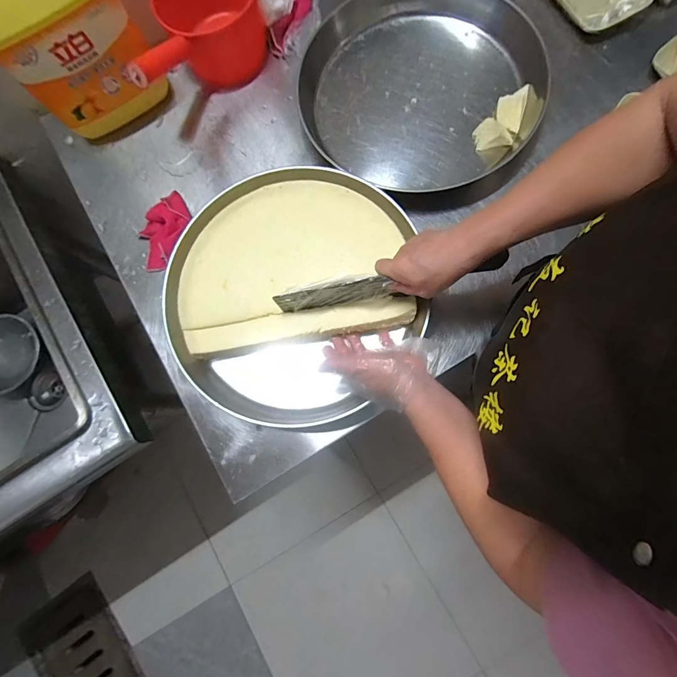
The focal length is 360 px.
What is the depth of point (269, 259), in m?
0.504
